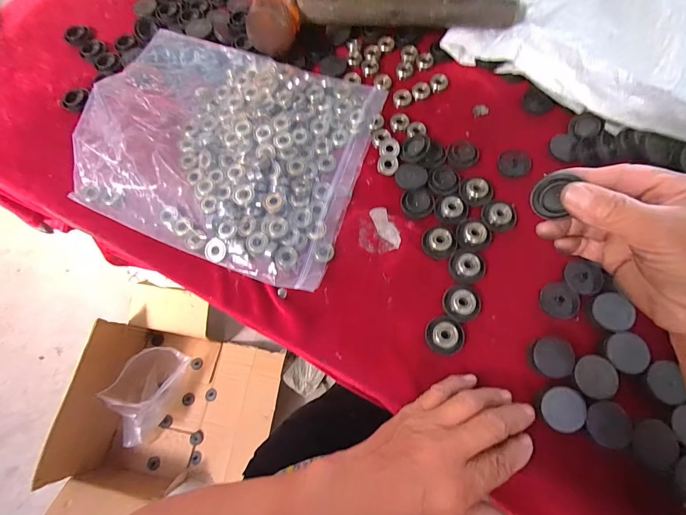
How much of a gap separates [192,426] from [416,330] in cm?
88.0

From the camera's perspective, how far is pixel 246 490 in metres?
0.252

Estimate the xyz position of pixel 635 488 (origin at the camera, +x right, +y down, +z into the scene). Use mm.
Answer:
(231, 182, 258)

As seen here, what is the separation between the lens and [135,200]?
12.68 inches

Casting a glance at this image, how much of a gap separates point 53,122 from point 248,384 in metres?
0.733

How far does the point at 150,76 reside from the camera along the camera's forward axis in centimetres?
36.3

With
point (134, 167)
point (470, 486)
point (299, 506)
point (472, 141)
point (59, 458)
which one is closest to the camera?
point (470, 486)

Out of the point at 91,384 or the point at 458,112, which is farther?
the point at 91,384

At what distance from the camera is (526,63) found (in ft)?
1.162

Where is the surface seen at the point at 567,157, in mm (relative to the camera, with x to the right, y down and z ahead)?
(237, -105, 344)

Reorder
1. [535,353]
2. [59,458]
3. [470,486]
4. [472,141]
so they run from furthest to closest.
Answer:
[59,458] > [472,141] > [535,353] > [470,486]

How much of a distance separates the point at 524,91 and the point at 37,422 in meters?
1.459

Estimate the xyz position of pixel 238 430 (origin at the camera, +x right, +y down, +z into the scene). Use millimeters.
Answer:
(-278, 461, 870)

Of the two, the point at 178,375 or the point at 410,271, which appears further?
the point at 178,375

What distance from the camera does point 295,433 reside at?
0.436 m

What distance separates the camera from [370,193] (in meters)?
0.348

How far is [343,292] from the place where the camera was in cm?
31.0

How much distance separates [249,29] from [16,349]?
1117 mm

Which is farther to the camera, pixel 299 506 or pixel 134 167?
pixel 134 167

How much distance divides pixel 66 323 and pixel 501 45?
127.1 centimetres

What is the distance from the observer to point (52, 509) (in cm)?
73.7

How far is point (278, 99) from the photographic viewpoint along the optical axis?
1.184ft

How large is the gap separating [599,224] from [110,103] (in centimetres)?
43.3
